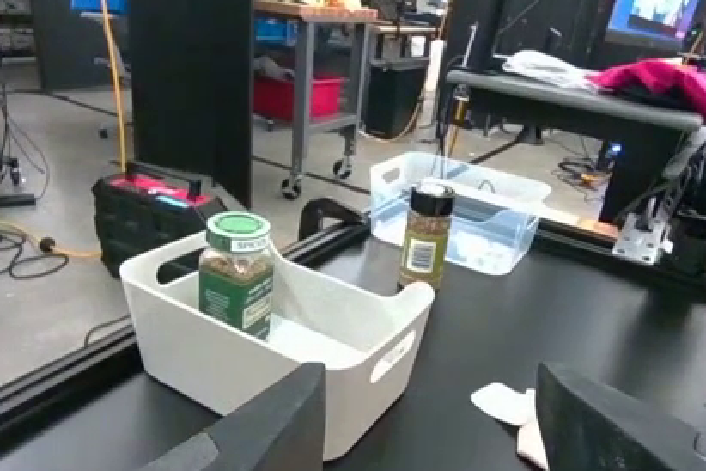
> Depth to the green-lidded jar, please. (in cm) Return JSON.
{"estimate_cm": 39.1}
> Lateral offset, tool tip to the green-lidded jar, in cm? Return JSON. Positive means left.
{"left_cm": 11.3}
